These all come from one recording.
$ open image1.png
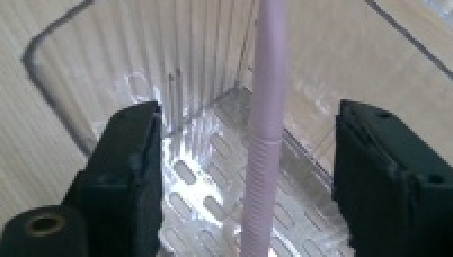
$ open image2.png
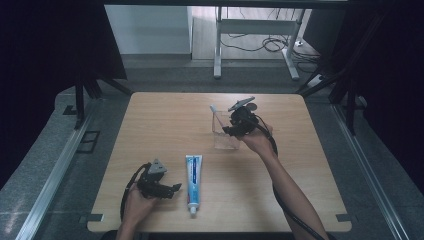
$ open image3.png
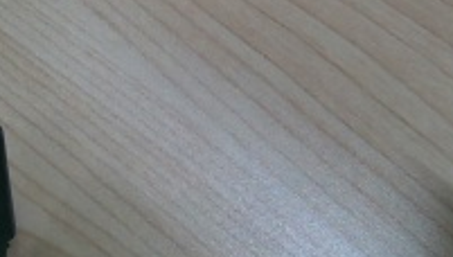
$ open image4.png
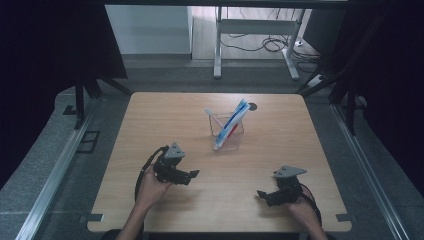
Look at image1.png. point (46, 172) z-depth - 20.8cm.
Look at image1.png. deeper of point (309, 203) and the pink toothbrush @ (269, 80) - Point (309, 203).
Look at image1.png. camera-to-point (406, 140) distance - 8.7cm.
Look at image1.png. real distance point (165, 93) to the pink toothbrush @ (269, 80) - 5.4cm.
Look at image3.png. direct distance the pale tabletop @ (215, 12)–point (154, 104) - 3.1cm.
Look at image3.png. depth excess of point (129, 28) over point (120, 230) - 2.3cm.
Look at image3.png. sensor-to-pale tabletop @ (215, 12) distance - 12.9cm.
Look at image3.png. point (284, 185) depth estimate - 10.9cm.
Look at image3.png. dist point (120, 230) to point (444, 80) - 8.5cm.
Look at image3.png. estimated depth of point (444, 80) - 12.1cm.
